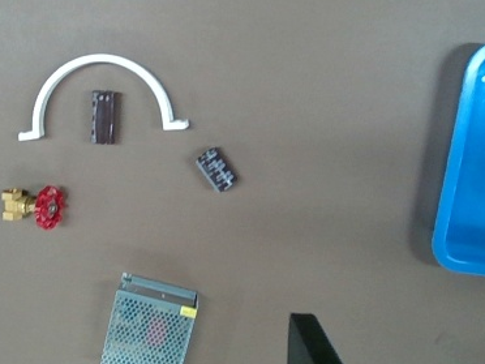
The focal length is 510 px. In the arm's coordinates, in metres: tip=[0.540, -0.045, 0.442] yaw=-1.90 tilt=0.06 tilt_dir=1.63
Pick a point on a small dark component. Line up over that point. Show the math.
Small dark component: pixel (211, 163)
Spot straight below the gripper: (184, 160)
Gap right in the picture ≈ 0.032 m
Gap up in the picture ≈ -0.001 m
Picture right, in the arm's axes = (cos(yaw), sin(yaw)) = (cos(-1.90), sin(-1.90)) = (-0.323, -0.946)
Picture up, in the arm's axes = (-sin(yaw), cos(yaw)) = (0.946, -0.323)
Move = gap right × picture right + gap up × picture up = 0.032 × (-0.323, -0.946) + (-0.001) × (0.946, -0.323) = (-0.011, -0.030) m
Target = tip + move = (0.540, -0.045) + (-0.011, -0.030) = (0.529, -0.075) m
Length of the move = √((-0.011)² + (-0.030)²) = 0.032 m
Already lined up (within 0.02 m)? 0.032 ≥ 0.02, so no
